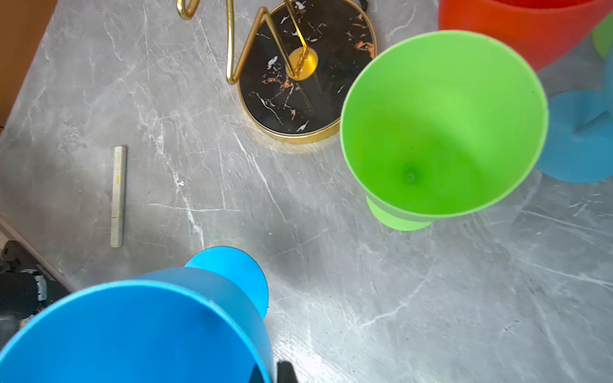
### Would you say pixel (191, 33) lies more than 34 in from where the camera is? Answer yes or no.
No.

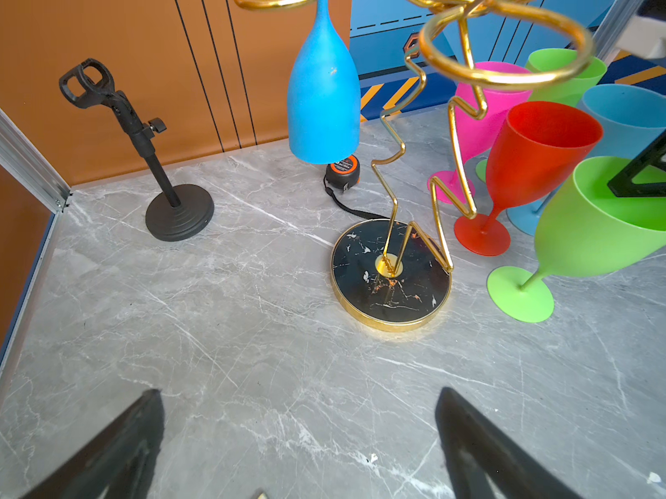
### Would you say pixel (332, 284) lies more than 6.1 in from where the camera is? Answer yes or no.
Yes.

